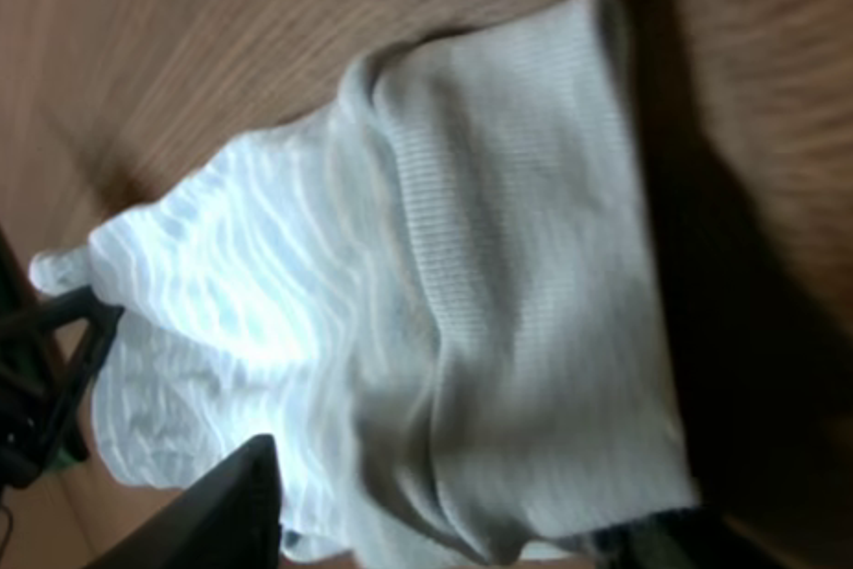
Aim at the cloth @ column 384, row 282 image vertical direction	up
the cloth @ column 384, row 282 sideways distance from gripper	left: 1.2 cm
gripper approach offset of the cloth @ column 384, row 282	2.3 cm
